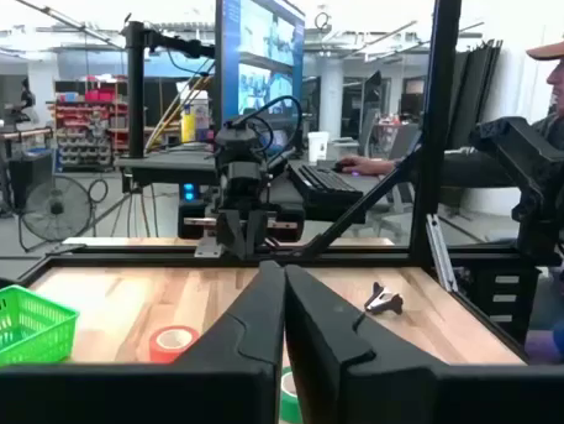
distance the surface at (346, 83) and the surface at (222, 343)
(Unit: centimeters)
about 445.5 centimeters
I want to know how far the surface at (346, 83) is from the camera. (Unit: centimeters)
about 425.1 centimeters
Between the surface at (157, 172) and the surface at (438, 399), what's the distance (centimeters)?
about 86.8 centimeters
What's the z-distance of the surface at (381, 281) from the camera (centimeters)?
about 71.2 centimeters
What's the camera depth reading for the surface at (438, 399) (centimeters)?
about 3.7 centimeters
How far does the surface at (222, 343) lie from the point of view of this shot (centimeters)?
about 6.4 centimeters
